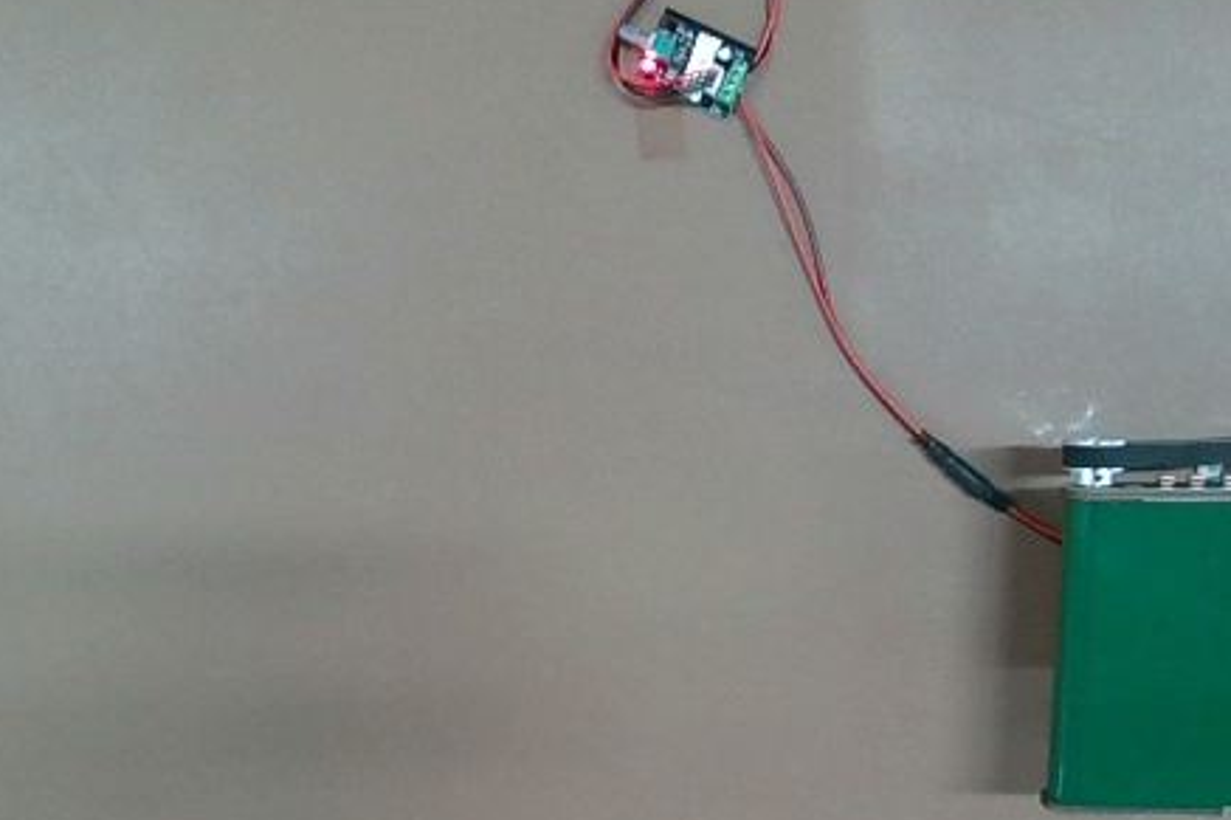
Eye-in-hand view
object length the small circuit board @ (697, 60) = 5 centimeters
depth of the small circuit board @ (697, 60) = 52 centimeters
true width of the small circuit board @ (697, 60) = 3 centimeters
